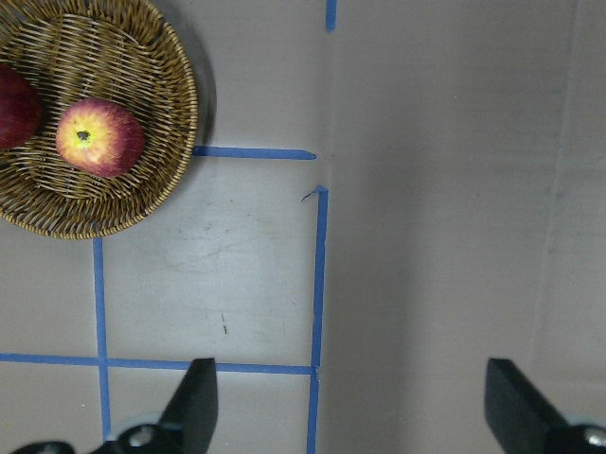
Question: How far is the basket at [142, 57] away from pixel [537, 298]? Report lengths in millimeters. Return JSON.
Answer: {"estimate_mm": 475}

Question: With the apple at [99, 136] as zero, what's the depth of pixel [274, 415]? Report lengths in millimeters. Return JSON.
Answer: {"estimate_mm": 121}

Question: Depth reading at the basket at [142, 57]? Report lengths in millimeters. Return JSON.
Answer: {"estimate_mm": 426}

